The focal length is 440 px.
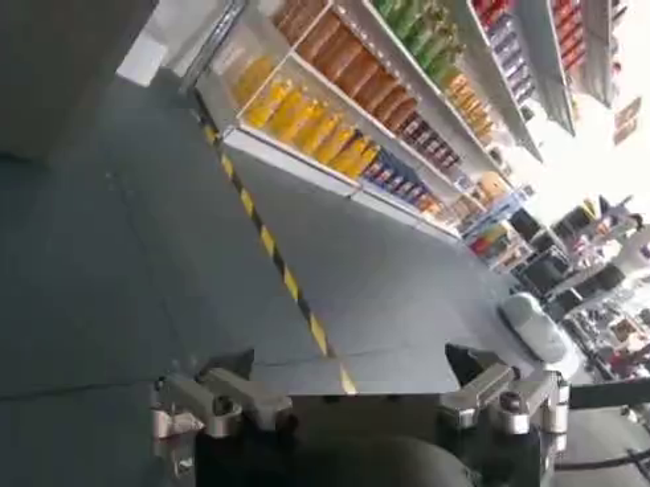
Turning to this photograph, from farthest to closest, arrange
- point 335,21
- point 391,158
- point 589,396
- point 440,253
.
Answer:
point 440,253
point 391,158
point 335,21
point 589,396

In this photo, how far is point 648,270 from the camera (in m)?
2.88

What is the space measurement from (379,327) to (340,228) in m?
0.66

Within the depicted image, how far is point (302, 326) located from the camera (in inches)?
49.53

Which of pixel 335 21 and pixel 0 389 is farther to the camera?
pixel 335 21

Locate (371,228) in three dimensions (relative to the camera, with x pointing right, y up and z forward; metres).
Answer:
(0.277, 0.090, 2.618)

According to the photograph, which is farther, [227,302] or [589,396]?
[227,302]

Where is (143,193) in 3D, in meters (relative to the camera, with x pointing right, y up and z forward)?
(-0.466, 0.127, 1.138)

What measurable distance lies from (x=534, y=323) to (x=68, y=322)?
3.10m

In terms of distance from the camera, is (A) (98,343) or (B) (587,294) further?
(B) (587,294)

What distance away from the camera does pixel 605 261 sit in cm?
304.9

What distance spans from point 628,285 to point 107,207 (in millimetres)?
3378

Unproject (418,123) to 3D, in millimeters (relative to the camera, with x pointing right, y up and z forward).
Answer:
(511, 649, 2382)

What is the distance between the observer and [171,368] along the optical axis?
2.655 ft

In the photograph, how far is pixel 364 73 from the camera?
1.85 meters

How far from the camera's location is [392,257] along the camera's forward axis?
2508mm

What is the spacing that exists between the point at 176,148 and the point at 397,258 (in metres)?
1.48

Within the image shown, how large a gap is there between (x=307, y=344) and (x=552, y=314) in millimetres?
2824

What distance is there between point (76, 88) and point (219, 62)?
48.04 inches

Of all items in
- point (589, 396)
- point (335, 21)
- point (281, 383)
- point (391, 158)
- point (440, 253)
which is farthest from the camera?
point (440, 253)

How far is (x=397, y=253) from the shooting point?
265.7 centimetres

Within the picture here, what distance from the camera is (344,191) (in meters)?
2.50

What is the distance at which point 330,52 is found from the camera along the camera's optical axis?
1724mm
